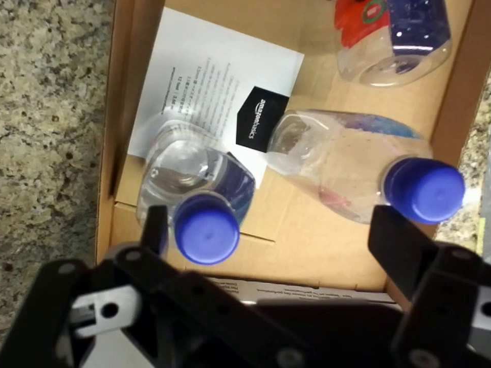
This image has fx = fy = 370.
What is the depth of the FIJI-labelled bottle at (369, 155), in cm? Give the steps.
Real size ~ 6.5 cm
Edges: (354, 220), (379, 116)
Apparent size = sqrt((379 - 354)**2 + (220 - 116)**2) = 107 px
Distance = focal length * real size / apparent size = 370 * 6.5 / 107 = 22.5 cm
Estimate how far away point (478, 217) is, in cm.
41.8
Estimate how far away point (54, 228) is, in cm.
37.8
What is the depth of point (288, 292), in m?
0.40
